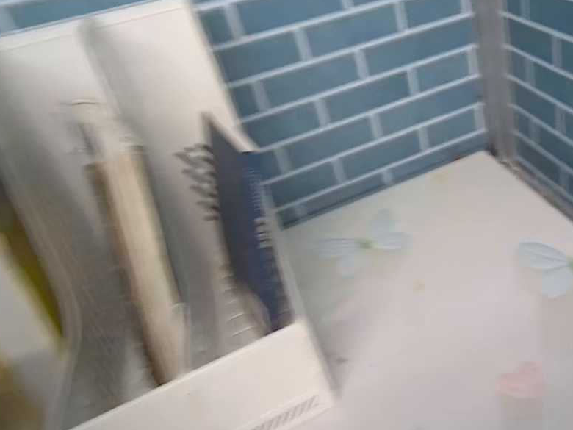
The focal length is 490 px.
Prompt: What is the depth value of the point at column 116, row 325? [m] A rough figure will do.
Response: 0.52

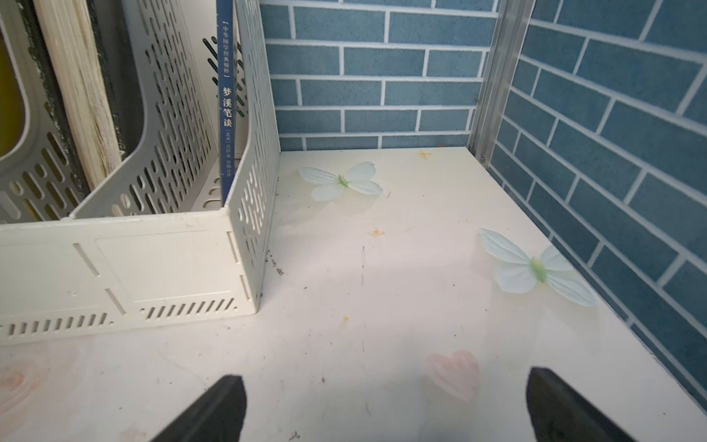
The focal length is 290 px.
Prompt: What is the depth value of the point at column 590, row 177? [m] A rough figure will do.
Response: 0.32

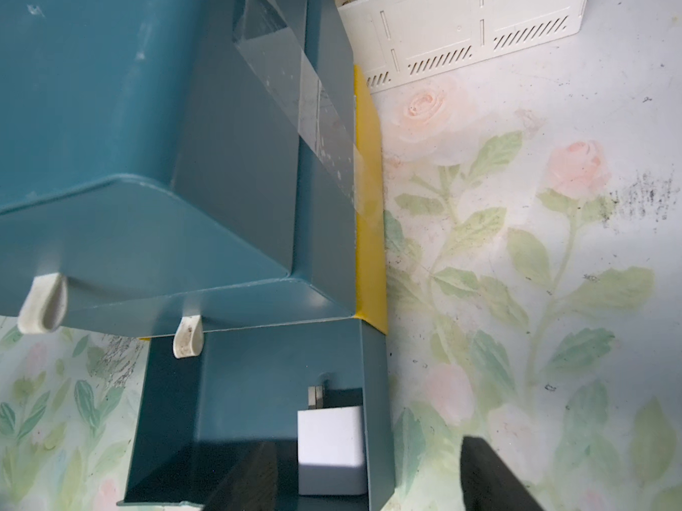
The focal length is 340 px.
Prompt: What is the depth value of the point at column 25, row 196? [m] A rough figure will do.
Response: 0.09

